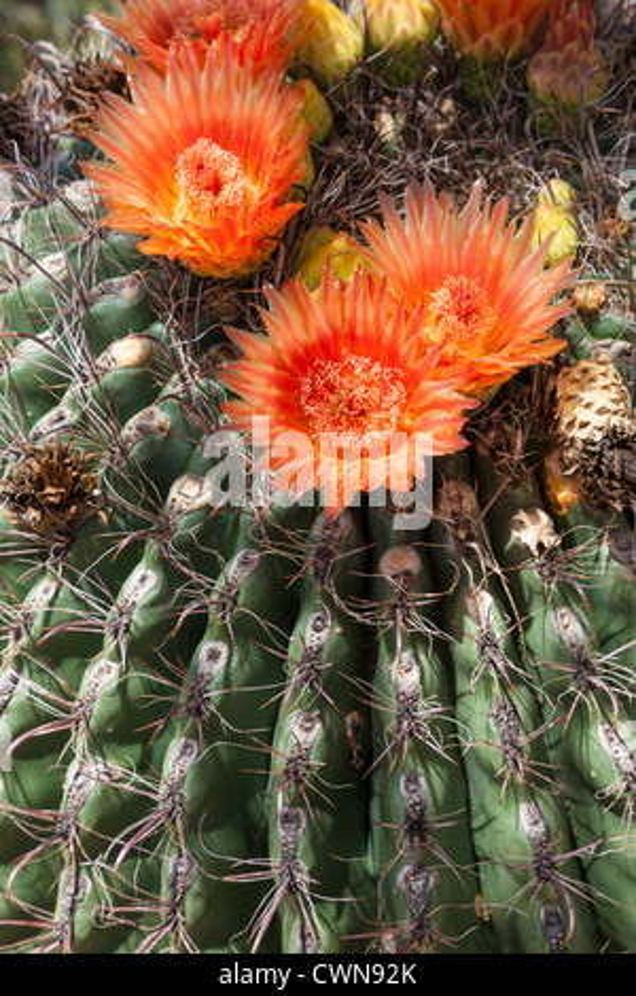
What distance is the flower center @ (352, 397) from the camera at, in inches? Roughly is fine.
roughly 14 inches
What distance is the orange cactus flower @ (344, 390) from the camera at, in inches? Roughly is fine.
roughly 14 inches
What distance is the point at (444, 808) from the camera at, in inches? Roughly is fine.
roughly 14 inches
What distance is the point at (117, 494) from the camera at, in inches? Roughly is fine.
roughly 16 inches
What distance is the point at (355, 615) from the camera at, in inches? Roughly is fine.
roughly 14 inches
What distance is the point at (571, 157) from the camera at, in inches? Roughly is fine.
roughly 17 inches
